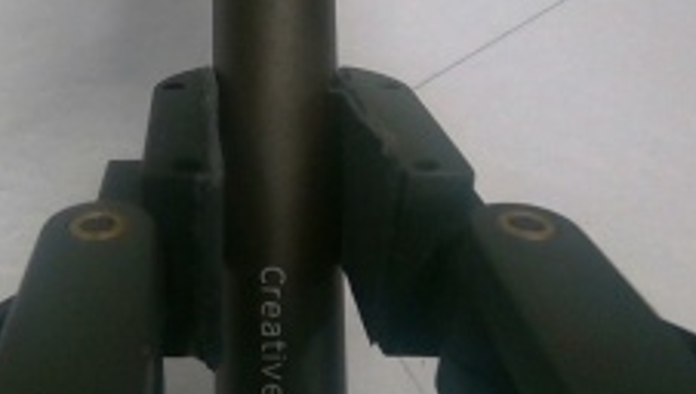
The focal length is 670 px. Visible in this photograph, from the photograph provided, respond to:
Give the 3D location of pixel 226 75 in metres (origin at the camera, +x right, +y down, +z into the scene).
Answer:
(-0.018, -0.018, 0.096)

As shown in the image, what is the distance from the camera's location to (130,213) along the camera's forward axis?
0.078 metres

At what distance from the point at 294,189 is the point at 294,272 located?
1.2cm

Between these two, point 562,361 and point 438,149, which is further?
point 438,149

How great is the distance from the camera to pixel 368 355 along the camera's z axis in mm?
150

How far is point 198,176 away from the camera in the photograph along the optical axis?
0.259ft

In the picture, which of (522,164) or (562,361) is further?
(522,164)

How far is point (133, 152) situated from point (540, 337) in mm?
103

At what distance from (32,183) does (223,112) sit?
0.203 ft

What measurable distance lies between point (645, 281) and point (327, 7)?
12.0 centimetres

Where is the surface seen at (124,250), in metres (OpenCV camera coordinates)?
(-0.025, 0.006, 0.071)

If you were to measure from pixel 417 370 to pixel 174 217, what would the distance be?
0.089 meters

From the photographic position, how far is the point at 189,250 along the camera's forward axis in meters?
0.080

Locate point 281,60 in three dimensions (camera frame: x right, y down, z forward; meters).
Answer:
(-0.010, -0.019, 0.094)

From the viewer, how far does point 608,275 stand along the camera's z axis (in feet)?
0.250

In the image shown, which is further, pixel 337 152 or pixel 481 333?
pixel 337 152

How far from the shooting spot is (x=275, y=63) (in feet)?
0.307

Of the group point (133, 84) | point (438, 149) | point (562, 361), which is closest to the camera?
point (562, 361)

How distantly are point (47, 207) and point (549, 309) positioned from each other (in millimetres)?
105

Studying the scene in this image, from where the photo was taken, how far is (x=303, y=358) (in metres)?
0.092

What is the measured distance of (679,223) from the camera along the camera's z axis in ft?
0.613

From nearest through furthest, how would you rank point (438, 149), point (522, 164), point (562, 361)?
point (562, 361)
point (438, 149)
point (522, 164)

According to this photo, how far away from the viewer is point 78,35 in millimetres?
145
